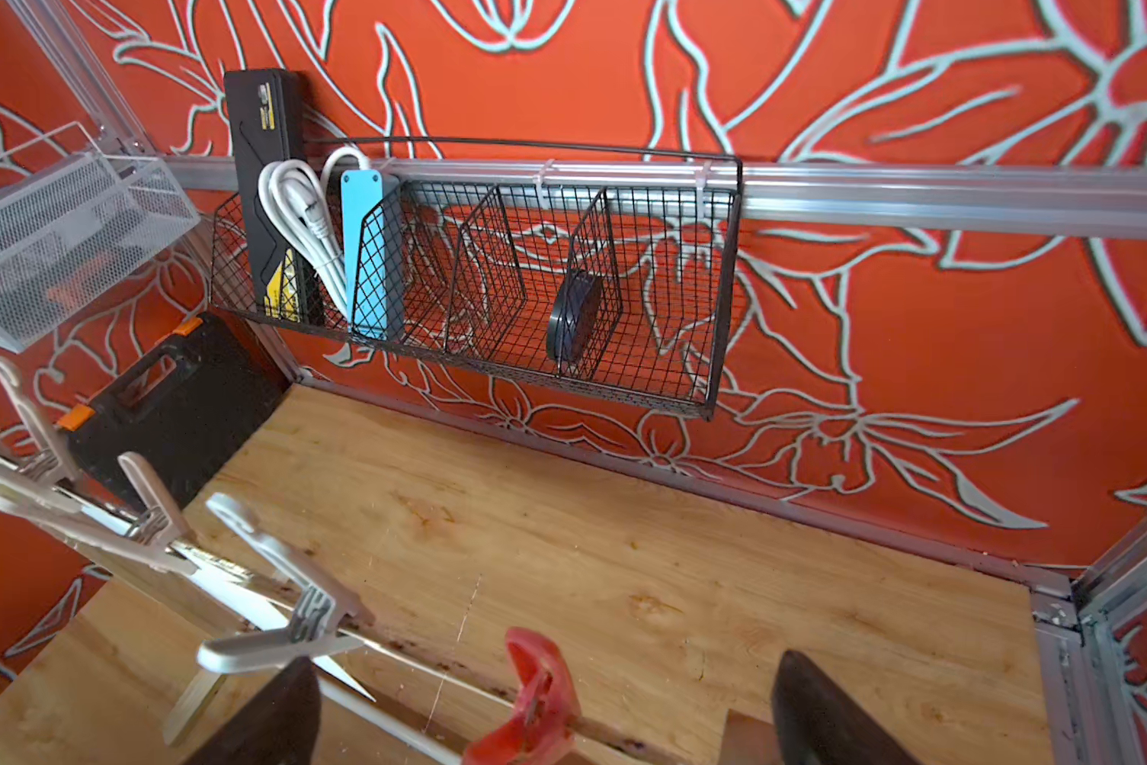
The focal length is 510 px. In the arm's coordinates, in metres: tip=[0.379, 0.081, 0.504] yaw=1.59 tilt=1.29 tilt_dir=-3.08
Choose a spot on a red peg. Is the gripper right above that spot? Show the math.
Red peg: pixel (529, 715)
Spot straight below the gripper: (578, 746)
Error right in the picture ≈ -0.011 m
Error up in the picture ≈ 0.004 m
Picture right, in the arm's axes = (cos(yaw), sin(yaw)) = (cos(1.59), sin(1.59)) = (-0.019, 1.000)
Picture up, in the arm's axes = (-sin(yaw), cos(yaw)) = (-1.000, -0.019)
Move = error right × picture right + error up × picture up = -0.011 × (-0.019, 1.000) + 0.004 × (-1.000, -0.019) = (-0.004, -0.011) m
Target = tip + move = (0.379, 0.081) + (-0.004, -0.011) = (0.375, 0.070) m
Length of the move = √((-0.004)² + (-0.011)²) = 0.012 m
Lined up (within 0.02 m)? 0.012 < 0.02, so yes
